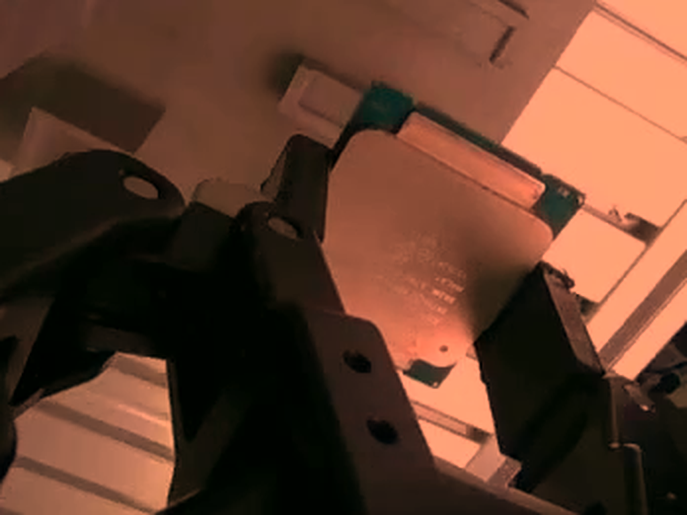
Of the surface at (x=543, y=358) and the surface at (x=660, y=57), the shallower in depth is the surface at (x=543, y=358).
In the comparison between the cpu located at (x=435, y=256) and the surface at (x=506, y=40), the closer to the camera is the cpu located at (x=435, y=256).
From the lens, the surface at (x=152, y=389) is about 348 millimeters away.
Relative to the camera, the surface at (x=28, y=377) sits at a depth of 97 millimeters.
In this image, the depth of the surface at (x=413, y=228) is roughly 142 millimeters.
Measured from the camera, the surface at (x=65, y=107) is 276 millimeters away.
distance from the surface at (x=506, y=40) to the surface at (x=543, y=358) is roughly 142 millimeters
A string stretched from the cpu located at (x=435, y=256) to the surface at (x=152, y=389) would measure 235 millimeters.
